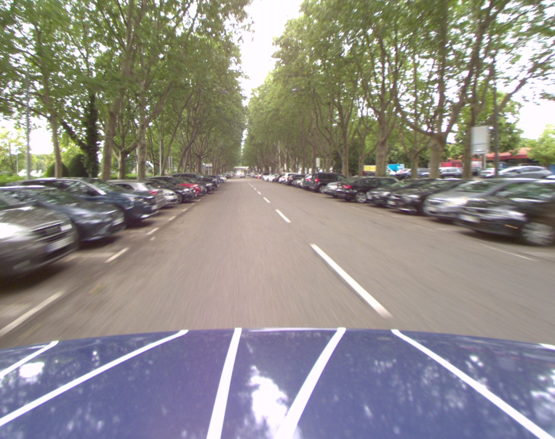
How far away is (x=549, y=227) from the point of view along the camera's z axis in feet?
24.1

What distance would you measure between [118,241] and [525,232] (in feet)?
30.3

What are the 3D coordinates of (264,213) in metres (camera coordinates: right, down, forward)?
(-0.63, -0.27, 12.64)

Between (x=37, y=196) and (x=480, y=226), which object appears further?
(x=480, y=226)

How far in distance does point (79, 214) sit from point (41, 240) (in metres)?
2.11

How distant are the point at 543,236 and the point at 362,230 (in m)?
3.76

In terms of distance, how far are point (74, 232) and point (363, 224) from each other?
828 centimetres

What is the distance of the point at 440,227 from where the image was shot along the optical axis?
10284 millimetres

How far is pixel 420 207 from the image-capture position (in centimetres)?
1146

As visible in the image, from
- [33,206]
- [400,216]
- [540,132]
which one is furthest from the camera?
[540,132]

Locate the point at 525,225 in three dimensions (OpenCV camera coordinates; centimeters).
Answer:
(505, 5, 717)

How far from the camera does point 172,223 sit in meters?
10.4

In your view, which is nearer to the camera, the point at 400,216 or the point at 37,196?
the point at 37,196

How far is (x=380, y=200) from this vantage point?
14246 mm

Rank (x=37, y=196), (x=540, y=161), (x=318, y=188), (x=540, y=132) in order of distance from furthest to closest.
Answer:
(x=540, y=161), (x=540, y=132), (x=318, y=188), (x=37, y=196)

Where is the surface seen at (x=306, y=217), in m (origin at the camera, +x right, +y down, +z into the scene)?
(1.00, -0.14, 11.84)

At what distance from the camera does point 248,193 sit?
24296mm

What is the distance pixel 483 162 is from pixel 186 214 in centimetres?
5807

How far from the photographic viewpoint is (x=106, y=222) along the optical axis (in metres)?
6.50

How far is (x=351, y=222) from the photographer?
10.9 m

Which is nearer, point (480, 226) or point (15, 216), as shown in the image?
point (15, 216)

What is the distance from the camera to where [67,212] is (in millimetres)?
6228

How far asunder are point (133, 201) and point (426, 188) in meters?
11.1
